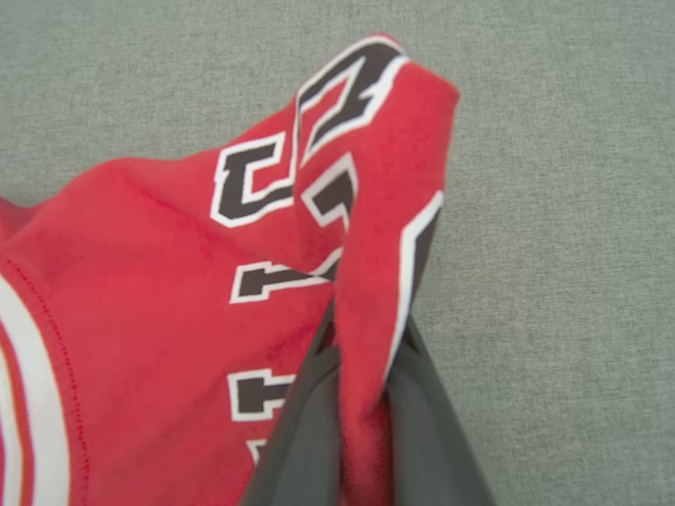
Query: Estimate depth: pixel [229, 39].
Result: 19.3 centimetres.
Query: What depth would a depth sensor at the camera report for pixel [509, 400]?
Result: 14.6 centimetres.
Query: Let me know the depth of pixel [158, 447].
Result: 13.8 centimetres.
